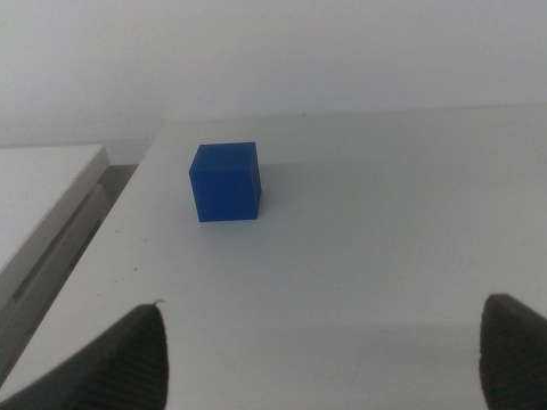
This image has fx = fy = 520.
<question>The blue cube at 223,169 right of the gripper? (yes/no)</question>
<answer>no</answer>
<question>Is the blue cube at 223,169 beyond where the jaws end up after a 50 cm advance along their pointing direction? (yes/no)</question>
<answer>no</answer>
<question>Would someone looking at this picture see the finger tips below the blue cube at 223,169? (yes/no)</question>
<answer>yes</answer>
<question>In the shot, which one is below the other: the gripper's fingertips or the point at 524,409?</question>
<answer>the point at 524,409</answer>
